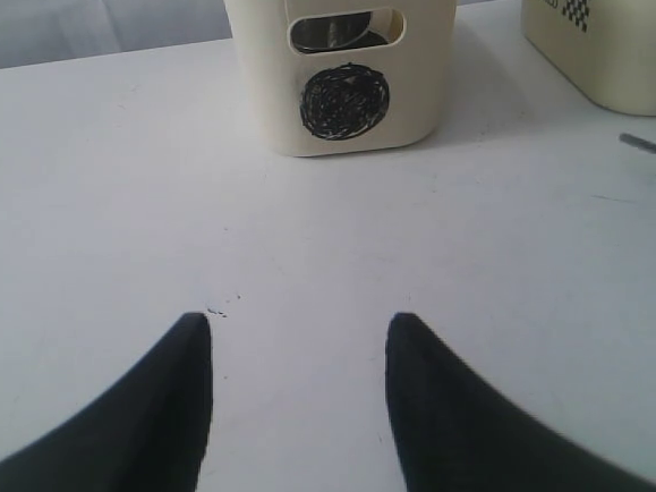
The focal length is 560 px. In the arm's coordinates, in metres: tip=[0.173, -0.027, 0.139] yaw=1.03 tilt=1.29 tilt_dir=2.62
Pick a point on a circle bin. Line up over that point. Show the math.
Circle bin: pixel (344, 98)
Spot straight below the gripper: below the picture
Error right in the picture ≈ 0.030 m
Error up in the picture ≈ 0.296 m
Picture right, in the arm's axes = (cos(yaw), sin(yaw)) = (cos(1.03), sin(1.03)) = (0.515, 0.857)
Picture up, in the arm's axes = (-sin(yaw), cos(yaw)) = (-0.857, 0.515)
Move = error right × picture right + error up × picture up = 0.030 × (0.515, 0.857) + 0.296 × (-0.857, 0.515) = (-0.238, 0.178) m
Goal = tip + move = (0.173, -0.027) + (-0.238, 0.178) = (-0.065, 0.151) m
Length of the move = √((-0.238)² + 0.178²) = 0.297 m
Already lined up (within 0.02 m)? 0.297 ≥ 0.02, so no
